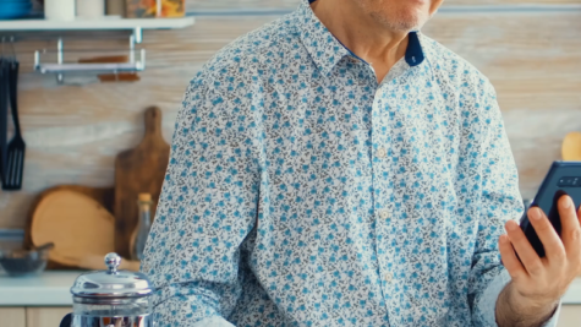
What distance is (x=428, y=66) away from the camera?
1892mm

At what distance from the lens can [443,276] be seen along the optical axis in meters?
1.81

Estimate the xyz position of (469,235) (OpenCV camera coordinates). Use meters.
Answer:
(0.27, 0.11, 1.85)

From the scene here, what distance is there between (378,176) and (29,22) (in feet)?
5.78

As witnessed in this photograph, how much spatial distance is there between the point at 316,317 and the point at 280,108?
12.2 inches

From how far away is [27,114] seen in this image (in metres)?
3.56

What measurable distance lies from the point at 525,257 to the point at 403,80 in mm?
430

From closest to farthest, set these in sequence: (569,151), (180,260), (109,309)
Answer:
(109,309) → (180,260) → (569,151)

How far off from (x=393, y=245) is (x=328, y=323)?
0.15 meters

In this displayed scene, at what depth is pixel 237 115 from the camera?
1.78 metres

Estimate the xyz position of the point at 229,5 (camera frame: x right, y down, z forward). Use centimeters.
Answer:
(-17, -45, 347)

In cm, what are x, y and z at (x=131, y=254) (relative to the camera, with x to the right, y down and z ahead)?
(-44, 25, 340)

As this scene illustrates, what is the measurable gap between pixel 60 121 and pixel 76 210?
26 centimetres

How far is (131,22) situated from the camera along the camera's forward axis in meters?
3.31

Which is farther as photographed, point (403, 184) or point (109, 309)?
point (403, 184)

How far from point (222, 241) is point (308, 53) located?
0.32 metres

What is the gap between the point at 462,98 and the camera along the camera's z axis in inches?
74.9

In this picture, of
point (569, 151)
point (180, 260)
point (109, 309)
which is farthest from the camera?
point (569, 151)

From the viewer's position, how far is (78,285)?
142 centimetres

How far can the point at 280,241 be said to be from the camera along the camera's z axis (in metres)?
1.77

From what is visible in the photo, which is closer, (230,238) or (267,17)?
(230,238)

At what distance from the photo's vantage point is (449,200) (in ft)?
6.02
